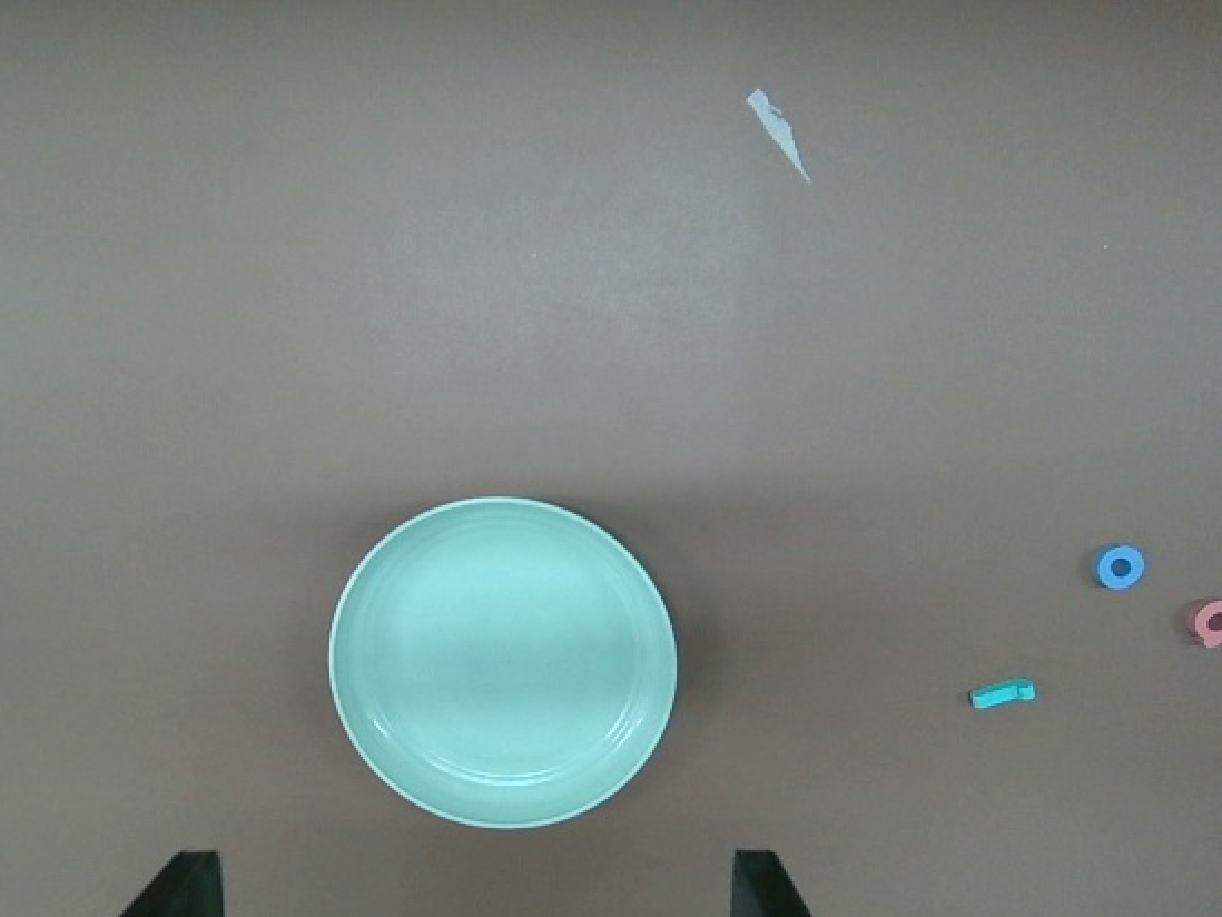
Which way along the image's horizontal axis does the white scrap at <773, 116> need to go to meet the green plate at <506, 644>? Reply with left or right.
Left

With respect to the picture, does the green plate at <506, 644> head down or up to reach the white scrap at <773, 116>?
Up

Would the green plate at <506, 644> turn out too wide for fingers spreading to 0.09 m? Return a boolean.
True

